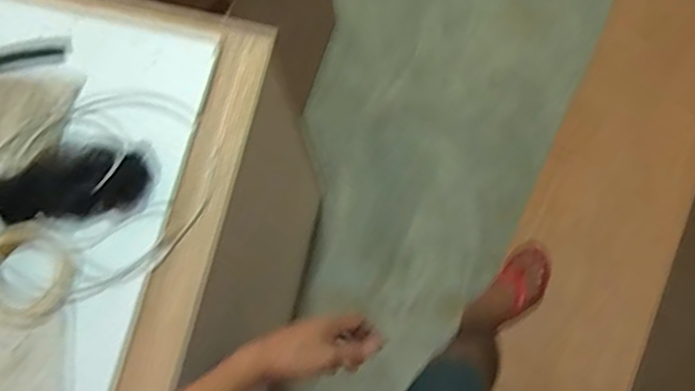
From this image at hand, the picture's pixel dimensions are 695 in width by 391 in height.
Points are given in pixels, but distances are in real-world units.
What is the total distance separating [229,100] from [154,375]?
32.9 centimetres

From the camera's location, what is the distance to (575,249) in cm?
141.5

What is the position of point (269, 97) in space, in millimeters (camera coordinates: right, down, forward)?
(-127, -165, 973)

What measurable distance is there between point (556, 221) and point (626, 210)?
0.19 meters

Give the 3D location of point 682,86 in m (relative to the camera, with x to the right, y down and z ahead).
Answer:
(0.969, -0.315, 1.516)

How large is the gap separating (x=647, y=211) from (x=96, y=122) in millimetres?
1320

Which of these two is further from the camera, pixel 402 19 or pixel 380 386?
pixel 402 19

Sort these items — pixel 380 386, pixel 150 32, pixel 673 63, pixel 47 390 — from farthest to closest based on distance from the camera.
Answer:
pixel 673 63 > pixel 380 386 > pixel 150 32 > pixel 47 390

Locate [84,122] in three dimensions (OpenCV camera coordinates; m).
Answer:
(-0.303, -0.086, 0.705)

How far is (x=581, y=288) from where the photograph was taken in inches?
54.54

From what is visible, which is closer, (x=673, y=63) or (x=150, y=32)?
(x=150, y=32)

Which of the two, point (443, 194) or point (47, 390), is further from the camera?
point (443, 194)

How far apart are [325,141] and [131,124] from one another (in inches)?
34.28

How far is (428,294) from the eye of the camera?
1.44m

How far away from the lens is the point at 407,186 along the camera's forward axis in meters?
1.51

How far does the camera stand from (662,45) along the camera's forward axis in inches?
61.18

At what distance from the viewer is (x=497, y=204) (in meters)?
1.49

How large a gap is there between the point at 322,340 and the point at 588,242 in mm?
1053

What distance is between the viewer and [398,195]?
1511mm

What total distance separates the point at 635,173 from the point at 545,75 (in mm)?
391

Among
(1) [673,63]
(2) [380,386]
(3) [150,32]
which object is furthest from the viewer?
(1) [673,63]

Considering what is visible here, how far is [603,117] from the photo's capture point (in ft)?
5.00

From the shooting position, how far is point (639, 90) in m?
1.53
